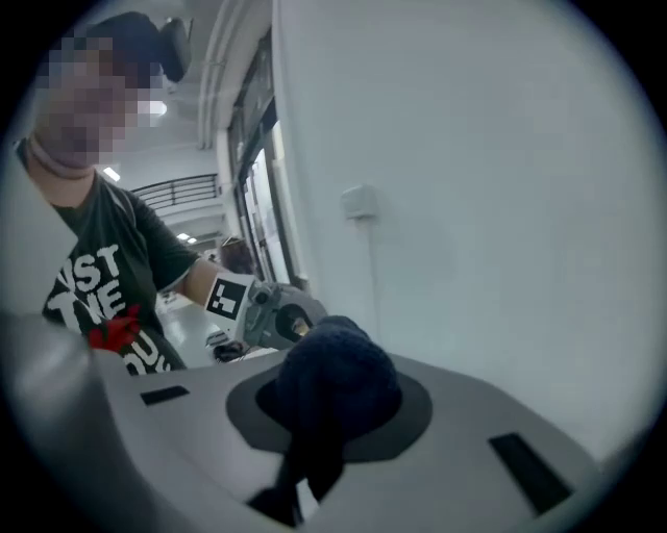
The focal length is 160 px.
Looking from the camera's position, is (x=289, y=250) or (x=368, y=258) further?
(x=289, y=250)

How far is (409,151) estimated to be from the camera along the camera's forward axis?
28.7 cm

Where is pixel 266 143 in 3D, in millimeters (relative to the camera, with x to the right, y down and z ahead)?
(-763, -1343, 1373)

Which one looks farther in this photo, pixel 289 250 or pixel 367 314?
pixel 289 250

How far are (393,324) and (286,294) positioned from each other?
0.364m

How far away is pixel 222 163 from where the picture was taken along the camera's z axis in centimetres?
297.9

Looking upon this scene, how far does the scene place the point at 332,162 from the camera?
0.461 m

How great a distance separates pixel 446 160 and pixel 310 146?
19.41 inches

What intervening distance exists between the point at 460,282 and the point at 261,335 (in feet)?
1.273

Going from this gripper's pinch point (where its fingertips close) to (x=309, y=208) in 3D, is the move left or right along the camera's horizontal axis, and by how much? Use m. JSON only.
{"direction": "left", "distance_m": 0.105}

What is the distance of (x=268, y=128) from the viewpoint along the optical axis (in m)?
1.329

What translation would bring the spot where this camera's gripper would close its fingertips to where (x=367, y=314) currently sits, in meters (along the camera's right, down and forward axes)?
(0.115, 0.117, 0.424)

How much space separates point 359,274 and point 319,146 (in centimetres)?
47.7

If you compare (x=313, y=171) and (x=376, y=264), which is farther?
(x=313, y=171)

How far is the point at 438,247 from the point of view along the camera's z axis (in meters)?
0.306

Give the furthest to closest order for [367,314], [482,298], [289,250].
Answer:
1. [289,250]
2. [367,314]
3. [482,298]

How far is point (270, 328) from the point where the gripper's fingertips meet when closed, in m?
0.142

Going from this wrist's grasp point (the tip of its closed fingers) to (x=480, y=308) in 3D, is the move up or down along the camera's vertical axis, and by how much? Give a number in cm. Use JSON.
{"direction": "down", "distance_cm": 3.6}

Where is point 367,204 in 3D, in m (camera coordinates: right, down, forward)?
(0.081, -0.162, 0.393)

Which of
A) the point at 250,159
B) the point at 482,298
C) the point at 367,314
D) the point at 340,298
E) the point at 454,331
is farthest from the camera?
the point at 250,159

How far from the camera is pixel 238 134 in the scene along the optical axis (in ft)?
7.990

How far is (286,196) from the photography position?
56.90 inches

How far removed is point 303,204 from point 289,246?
1049 mm

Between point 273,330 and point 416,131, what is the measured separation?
0.469 meters

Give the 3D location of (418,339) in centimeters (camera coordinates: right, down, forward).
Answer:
(23.4, 21.1, 39.7)

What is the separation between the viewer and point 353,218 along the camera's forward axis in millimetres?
447

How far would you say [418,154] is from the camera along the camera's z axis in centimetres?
27.5
